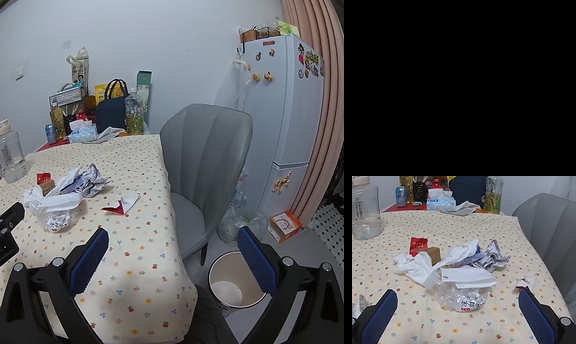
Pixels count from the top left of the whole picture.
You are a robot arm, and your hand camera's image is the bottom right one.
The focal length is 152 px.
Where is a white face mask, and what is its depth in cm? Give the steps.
Position in the image: (469, 277)
Opposite edges: (441, 278), (493, 276)
Span in the image = √((493 − 441)² + (278 − 276)²) = 52 px
Physical span ≈ 8.9 cm
Distance = focal length × physical span / span in the image = 152 × 8.9 / 52 = 26.0 cm
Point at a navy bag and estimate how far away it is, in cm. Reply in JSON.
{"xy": [469, 186], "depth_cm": 75.5}
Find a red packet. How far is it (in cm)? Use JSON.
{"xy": [419, 245], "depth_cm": 37.9}
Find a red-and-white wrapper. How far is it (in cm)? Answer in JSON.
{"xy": [526, 282], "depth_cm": 28.5}
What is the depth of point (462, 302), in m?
0.23
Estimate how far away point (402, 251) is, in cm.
39.0
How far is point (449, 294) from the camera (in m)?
0.23
